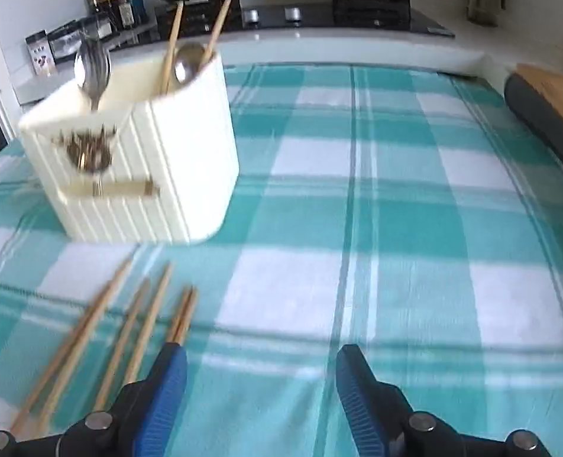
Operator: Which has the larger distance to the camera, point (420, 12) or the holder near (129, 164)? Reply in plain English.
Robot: As for point (420, 12) and the holder near (129, 164), the farther away is point (420, 12).
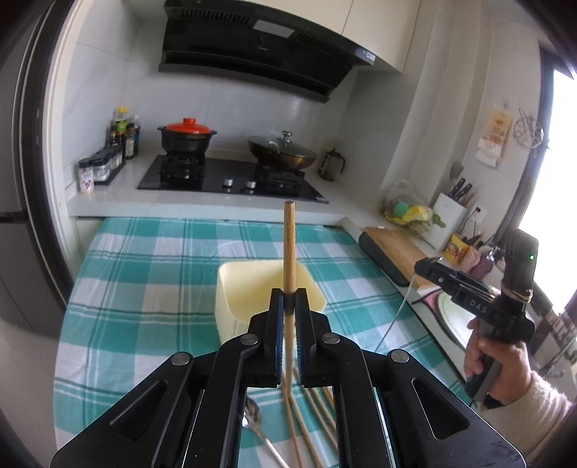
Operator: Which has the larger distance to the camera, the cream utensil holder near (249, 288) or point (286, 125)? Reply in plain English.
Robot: As for the cream utensil holder near (249, 288) and point (286, 125), the farther away is point (286, 125).
